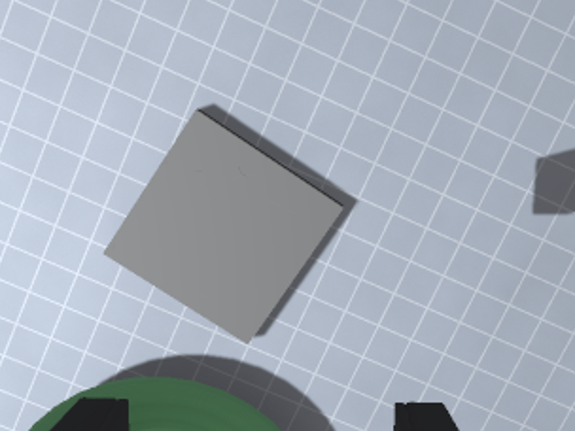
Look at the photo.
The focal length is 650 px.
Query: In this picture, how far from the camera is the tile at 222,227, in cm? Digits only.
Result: 30.6
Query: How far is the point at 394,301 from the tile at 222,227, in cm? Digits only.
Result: 9.1
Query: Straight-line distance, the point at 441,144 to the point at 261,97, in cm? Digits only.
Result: 8.7
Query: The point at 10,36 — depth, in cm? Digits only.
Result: 29.9
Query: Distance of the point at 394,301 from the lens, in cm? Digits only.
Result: 32.0
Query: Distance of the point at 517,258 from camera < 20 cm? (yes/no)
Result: no
